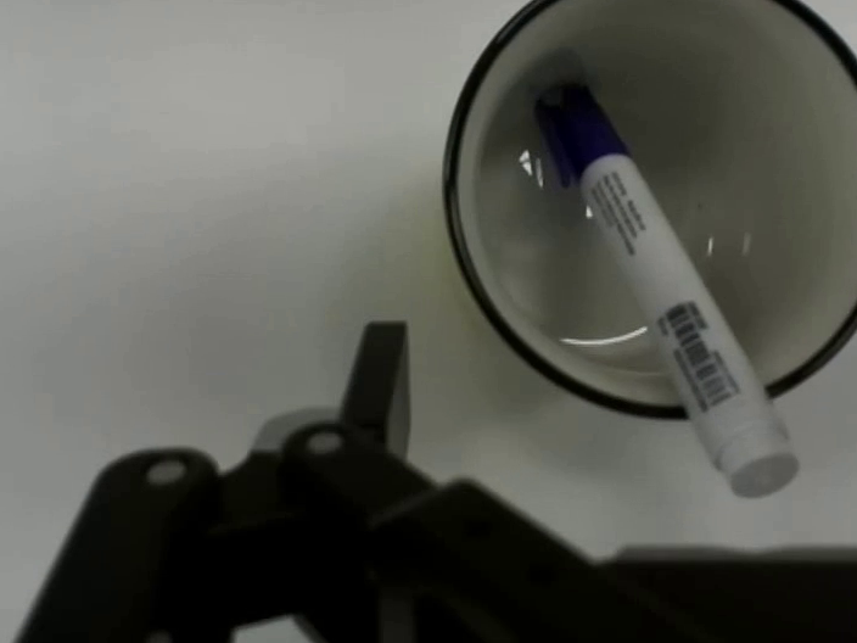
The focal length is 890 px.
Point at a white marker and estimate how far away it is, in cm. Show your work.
Location: (671, 284)
Endpoints: (638, 303), (696, 272)
Size in the image = sqrt((696 - 638)^2 + (303 - 272)^2) = 66 px
Physical size: about 1.4 cm
Depth = focal length * physical size / size in the image = 890 * 1.4 / 66 = 18.9 cm
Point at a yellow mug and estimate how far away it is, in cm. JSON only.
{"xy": [779, 115], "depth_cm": 20.8}
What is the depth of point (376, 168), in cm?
26.3
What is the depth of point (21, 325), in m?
0.247
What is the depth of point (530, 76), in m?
0.219
